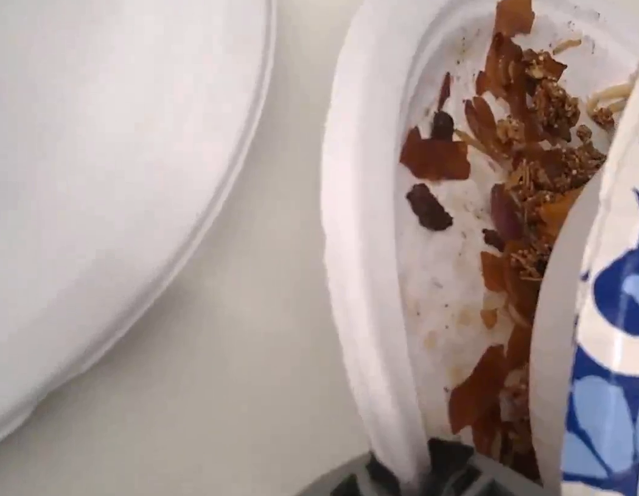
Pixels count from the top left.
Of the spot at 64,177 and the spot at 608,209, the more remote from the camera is the spot at 64,177.
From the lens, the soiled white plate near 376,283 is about 110 mm away.
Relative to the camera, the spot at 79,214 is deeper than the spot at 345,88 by 21 mm.
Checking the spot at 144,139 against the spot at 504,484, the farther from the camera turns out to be the spot at 144,139.
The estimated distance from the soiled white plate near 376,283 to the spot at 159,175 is 67 mm.
